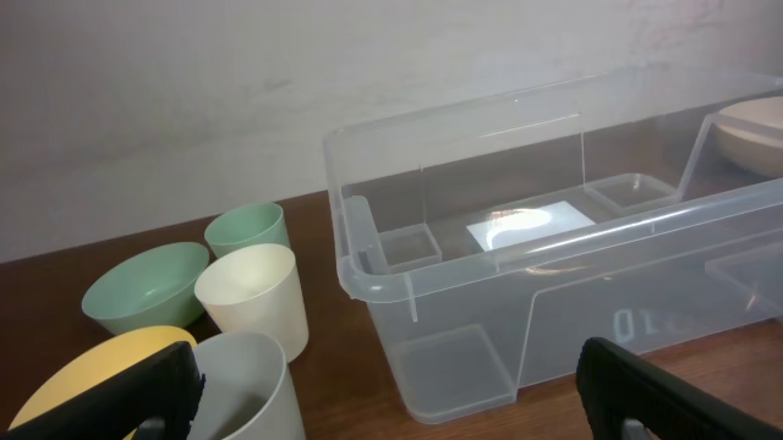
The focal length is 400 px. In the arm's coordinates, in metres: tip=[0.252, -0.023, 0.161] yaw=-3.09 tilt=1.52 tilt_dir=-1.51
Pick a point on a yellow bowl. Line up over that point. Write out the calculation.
Yellow bowl: pixel (126, 348)
Where the gripper would land: below the image
Gap right in the image ~ -0.237 m
Gap up in the image ~ 0.157 m
Image right, in the arm's axes = (cos(yaw), sin(yaw)) = (cos(-3.09), sin(-3.09)) = (-0.999, -0.052)
Image up, in the arm's axes = (-sin(yaw), cos(yaw)) = (0.052, -0.999)
Move = gap right * image right + gap up * image up = -0.237 * (-0.999, -0.052) + 0.157 * (0.052, -0.999) = (0.245, -0.145) m
Target = tip + move = (0.252, -0.023) + (0.245, -0.145) = (0.497, -0.168) m
Distance to move = sqrt(0.245**2 + (-0.145)**2) = 0.285 m
Lined up to begin with (within 0.02 m)? 0.285 >= 0.02, so no
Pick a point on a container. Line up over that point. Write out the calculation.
Container: pixel (553, 220)
Where the gripper would land: below the image
Gap right in the image ~ 0.153 m
Gap up in the image ~ 0.321 m
Image right, in the arm's axes = (cos(yaw), sin(yaw)) = (cos(-3.09), sin(-3.09)) = (-0.999, -0.052)
Image up, in the arm's axes = (-sin(yaw), cos(yaw)) = (0.052, -0.999)
Move = gap right * image right + gap up * image up = 0.153 * (-0.999, -0.052) + 0.321 * (0.052, -0.999) = (-0.136, -0.329) m
Target = tip + move = (0.252, -0.023) + (-0.136, -0.329) = (0.116, -0.352) m
Distance to move = sqrt((-0.136)**2 + (-0.329)**2) = 0.356 m
Lined up to begin with (within 0.02 m)? 0.356 >= 0.02, so no
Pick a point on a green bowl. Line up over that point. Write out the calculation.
Green bowl: pixel (140, 297)
Where the gripper would land: below the image
Gap right in the image ~ -0.309 m
Gap up in the image ~ 0.268 m
Image right, in the arm's axes = (cos(yaw), sin(yaw)) = (cos(-3.09), sin(-3.09)) = (-0.999, -0.052)
Image up, in the arm's axes = (-sin(yaw), cos(yaw)) = (0.052, -0.999)
Move = gap right * image right + gap up * image up = -0.309 * (-0.999, -0.052) + 0.268 * (0.052, -0.999) = (0.323, -0.252) m
Target = tip + move = (0.252, -0.023) + (0.323, -0.252) = (0.575, -0.275) m
Distance to move = sqrt(0.323**2 + (-0.252)**2) = 0.410 m
Lined up to begin with (within 0.02 m)? 0.410 >= 0.02, so no
